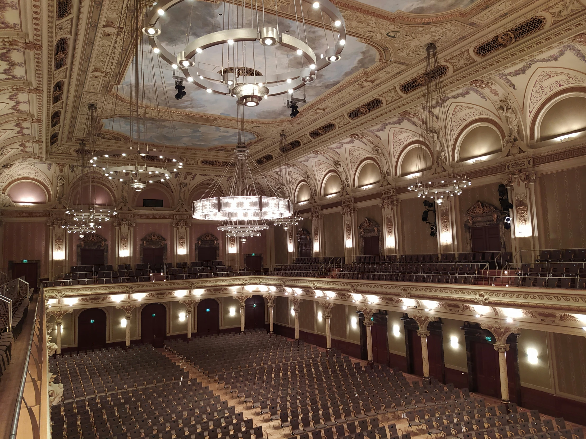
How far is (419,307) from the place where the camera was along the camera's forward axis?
15.8 meters

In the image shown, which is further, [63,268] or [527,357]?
[63,268]

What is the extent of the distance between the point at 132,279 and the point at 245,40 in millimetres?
21318

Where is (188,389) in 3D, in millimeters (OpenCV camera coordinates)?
(-3953, 6441, 14578)

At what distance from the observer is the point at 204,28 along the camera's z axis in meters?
11.0

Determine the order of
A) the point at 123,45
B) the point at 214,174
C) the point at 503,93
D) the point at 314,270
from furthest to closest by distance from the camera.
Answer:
the point at 214,174 > the point at 314,270 > the point at 503,93 > the point at 123,45

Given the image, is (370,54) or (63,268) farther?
(63,268)

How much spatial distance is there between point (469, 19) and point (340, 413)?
1219 centimetres

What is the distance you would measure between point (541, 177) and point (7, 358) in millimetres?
16510

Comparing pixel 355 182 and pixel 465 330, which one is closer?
pixel 465 330

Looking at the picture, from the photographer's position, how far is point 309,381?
15.3 metres

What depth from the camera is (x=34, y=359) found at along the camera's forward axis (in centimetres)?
537

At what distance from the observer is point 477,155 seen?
16.5m

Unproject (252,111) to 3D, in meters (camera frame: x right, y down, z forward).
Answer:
(-1.83, -4.91, 17.58)

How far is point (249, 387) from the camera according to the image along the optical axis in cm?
1497

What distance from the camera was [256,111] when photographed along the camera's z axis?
57.5 feet

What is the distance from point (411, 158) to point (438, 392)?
35.6 ft

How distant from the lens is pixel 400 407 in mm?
12633

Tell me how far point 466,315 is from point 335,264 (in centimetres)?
930

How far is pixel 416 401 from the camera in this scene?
1311 cm

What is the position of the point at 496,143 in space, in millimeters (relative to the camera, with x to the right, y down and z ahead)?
(8344, -3113, 15797)

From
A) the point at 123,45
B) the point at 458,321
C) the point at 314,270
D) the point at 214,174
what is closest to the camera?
the point at 123,45

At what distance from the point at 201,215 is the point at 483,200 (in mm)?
11581
